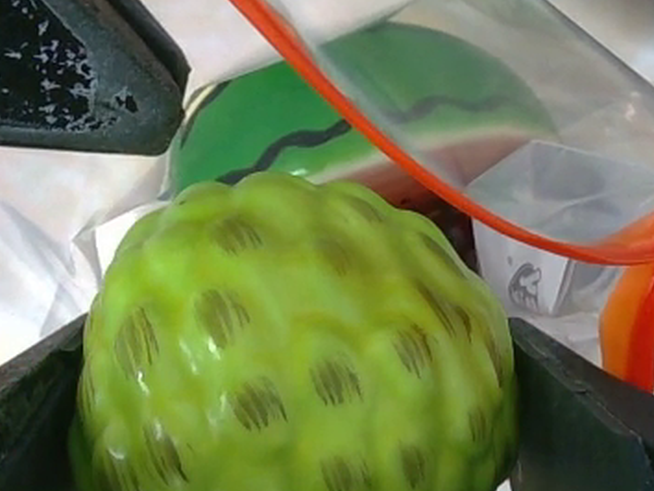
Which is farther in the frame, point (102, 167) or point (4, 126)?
point (102, 167)

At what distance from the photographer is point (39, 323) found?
0.37m

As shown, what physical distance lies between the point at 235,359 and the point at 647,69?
0.26 m

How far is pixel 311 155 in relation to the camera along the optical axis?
0.22 m

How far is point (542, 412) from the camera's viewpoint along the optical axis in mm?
122

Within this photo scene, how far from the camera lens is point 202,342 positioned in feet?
0.32

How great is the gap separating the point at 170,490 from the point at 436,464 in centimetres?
3.6

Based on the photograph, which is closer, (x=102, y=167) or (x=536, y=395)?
(x=536, y=395)

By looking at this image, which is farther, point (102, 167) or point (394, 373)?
point (102, 167)

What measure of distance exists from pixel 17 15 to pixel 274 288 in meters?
0.05

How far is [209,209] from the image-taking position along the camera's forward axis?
4.34 inches

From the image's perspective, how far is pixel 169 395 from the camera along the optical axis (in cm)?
9.6

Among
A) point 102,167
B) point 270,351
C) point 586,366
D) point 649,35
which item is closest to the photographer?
point 270,351

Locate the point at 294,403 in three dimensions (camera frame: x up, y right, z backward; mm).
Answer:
(-20, -4, -94)

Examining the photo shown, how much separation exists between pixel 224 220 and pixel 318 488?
1.59 inches

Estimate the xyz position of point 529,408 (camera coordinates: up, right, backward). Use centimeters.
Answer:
(-2.9, 3.6, -12.8)

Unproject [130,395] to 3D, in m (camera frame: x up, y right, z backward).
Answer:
(-0.020, -0.027, -0.098)

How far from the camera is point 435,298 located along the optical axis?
0.362ft

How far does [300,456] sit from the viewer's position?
0.09 m

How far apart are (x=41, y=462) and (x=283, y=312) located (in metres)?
0.05

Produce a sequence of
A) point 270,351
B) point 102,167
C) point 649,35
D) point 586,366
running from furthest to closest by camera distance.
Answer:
point 102,167, point 649,35, point 586,366, point 270,351

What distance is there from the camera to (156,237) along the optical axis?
0.355 feet
